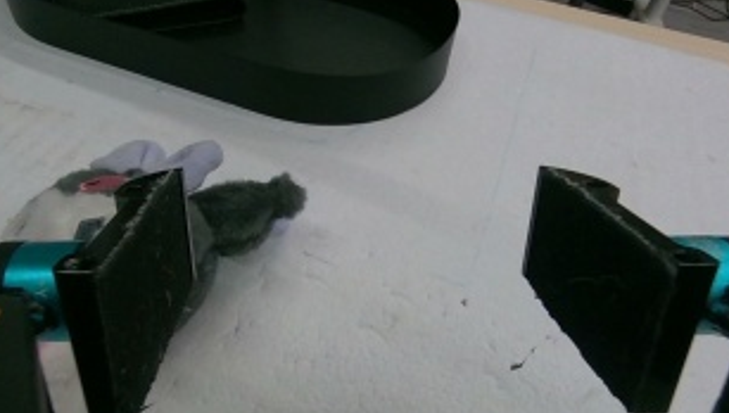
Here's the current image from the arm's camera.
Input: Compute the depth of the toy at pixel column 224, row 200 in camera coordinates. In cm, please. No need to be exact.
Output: 17
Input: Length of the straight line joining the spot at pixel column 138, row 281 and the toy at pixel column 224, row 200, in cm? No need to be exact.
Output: 9
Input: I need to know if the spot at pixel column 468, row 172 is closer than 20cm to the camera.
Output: No.
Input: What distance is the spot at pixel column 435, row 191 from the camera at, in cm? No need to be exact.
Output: 24
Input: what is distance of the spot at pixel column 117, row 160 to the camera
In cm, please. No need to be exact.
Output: 17
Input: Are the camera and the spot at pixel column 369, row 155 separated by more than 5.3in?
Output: Yes.
